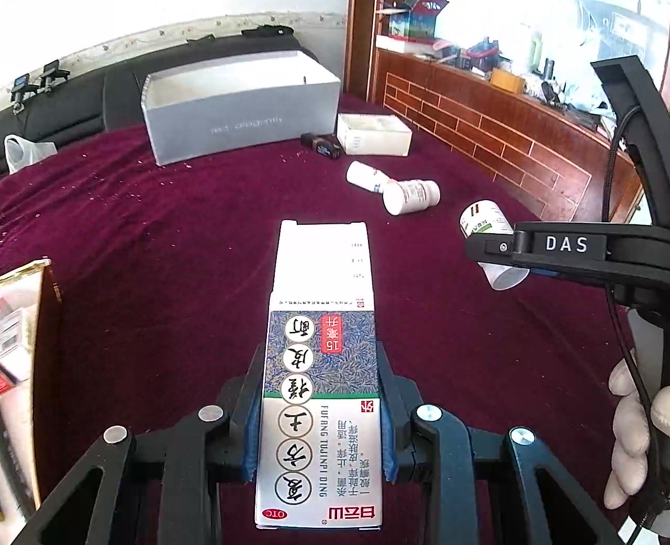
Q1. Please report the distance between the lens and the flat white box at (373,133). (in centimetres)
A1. 43.3 centimetres

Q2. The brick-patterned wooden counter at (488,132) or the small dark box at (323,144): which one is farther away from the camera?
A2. the brick-patterned wooden counter

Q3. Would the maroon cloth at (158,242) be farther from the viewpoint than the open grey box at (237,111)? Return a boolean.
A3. false

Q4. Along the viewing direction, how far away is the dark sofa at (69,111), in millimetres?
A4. 882 millimetres

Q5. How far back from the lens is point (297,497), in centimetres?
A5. 7.3 centimetres

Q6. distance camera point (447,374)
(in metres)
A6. 0.214 metres

